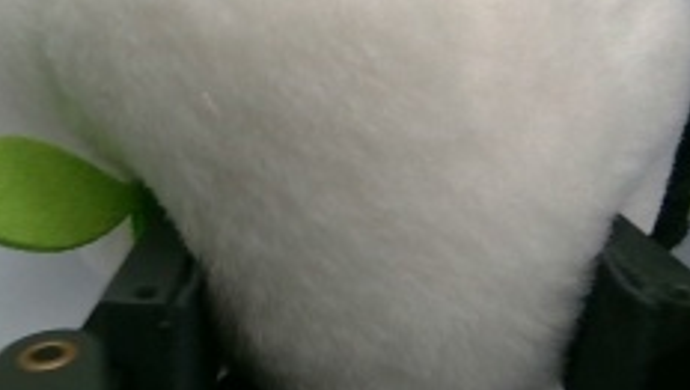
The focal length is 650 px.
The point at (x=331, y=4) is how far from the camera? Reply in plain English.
In camera coordinates, the point at (x=331, y=4) has a depth of 8.0 cm.
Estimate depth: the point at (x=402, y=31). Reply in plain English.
The camera is separated from the point at (x=402, y=31) by 8.1 cm.
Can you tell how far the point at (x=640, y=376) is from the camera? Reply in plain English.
The range from the camera to the point at (x=640, y=376) is 6.7 cm.
